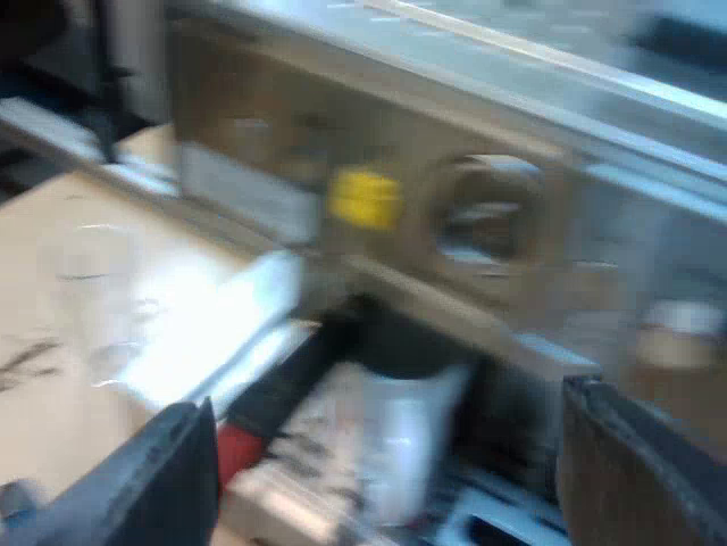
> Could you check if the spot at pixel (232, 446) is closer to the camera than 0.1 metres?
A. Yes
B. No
B. No
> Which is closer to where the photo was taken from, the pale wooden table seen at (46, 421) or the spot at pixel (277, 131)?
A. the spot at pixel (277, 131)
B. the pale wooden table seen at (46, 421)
A. the spot at pixel (277, 131)
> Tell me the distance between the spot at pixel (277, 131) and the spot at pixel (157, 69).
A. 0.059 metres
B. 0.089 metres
A. 0.059 metres
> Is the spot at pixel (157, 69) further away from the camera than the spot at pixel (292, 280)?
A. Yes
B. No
B. No
